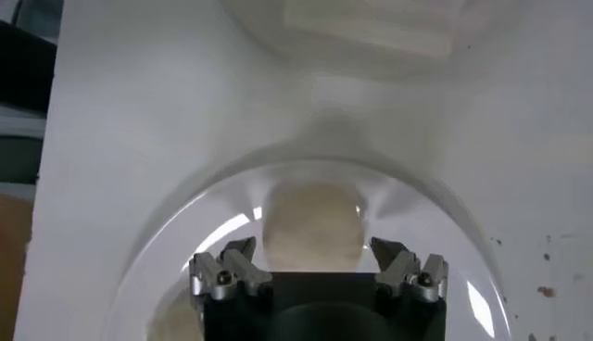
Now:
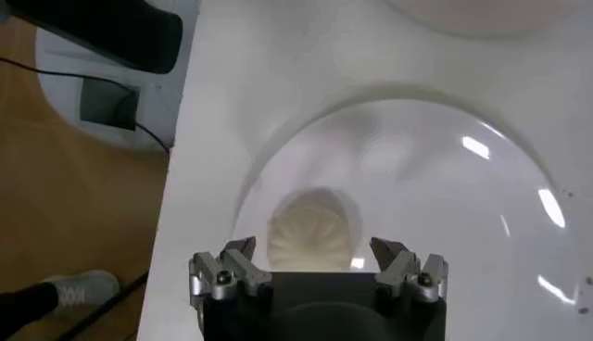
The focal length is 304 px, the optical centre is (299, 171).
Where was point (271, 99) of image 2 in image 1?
[149, 170]
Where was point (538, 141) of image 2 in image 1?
[461, 188]
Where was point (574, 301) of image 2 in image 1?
out of view
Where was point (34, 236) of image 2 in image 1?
out of view
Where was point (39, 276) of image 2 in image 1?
out of view
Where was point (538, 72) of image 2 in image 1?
[451, 111]
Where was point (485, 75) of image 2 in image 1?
[394, 119]
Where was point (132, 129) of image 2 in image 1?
hidden
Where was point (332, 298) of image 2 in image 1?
on the gripper
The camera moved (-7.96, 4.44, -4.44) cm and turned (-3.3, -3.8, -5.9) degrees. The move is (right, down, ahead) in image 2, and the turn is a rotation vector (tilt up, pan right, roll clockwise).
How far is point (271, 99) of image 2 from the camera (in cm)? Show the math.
Match in image 1: (149, 170)
Lens distortion: small
Without the rotation = (149, 170) rotated by (3.3, 3.8, 5.9) degrees = (175, 139)
Shift in x = 175 - 271 = -96 px
Pixels from centre = 175 - 299 = -124 px
Depth = (focal length · move right - pixels from centre · move ahead) / shift = (304 · (-7.96) - (-124) · (-4.44)) / (-96) = (-2419.84 - 550.56) / (-96) = -2970.4 / (-96) = 30.9 cm
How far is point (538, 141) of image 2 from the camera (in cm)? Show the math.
Match in image 1: (461, 188)
Lens distortion: small
Without the rotation = (461, 188) rotated by (3.3, 3.8, 5.9) degrees = (485, 189)
Shift in x = 485 - 538 = -53 px
Pixels from centre = 485 - 299 = 186 px
Depth = (focal length · move right - pixels from centre · move ahead) / shift = (304 · (-7.96) - 186 · (-4.44)) / (-53) = (-2419.84 - (-825.84)) / (-53) = -1594 / (-53) = 30.1 cm
